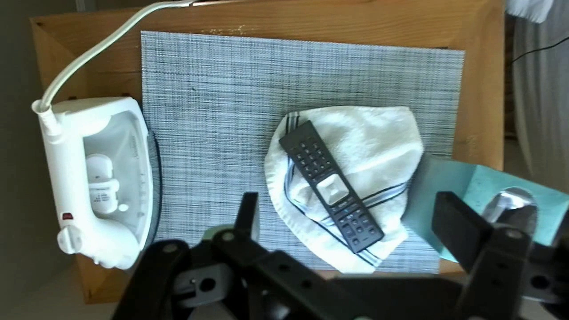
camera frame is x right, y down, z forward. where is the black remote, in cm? (2.2, -2.2, 43.0)
